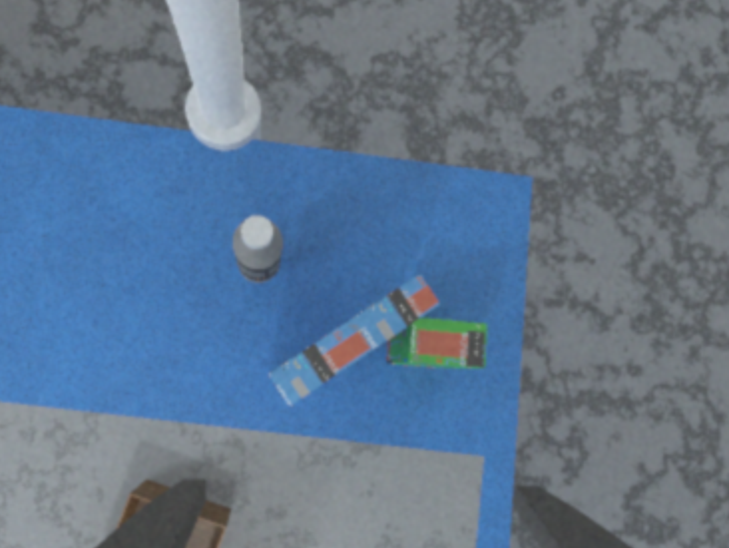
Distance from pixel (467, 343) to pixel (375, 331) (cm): 17
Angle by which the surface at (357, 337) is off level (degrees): 0
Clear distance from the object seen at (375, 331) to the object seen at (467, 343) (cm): 1
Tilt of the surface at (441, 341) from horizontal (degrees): 0
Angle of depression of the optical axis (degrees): 75
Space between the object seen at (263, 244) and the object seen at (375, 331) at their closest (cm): 9
